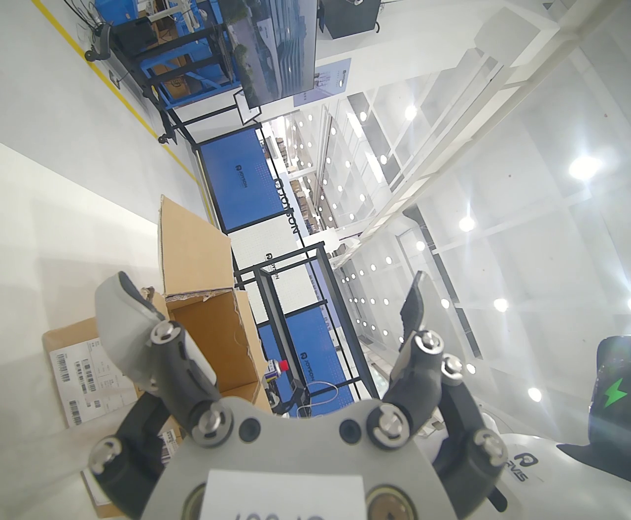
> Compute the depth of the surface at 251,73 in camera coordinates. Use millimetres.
2275 millimetres.
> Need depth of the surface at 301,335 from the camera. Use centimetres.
318.9 centimetres.
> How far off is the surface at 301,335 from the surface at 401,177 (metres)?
3.926 metres.
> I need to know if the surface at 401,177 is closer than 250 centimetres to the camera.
No.
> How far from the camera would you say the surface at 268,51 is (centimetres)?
214.2 centimetres.
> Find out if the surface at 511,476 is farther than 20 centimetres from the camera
Yes.
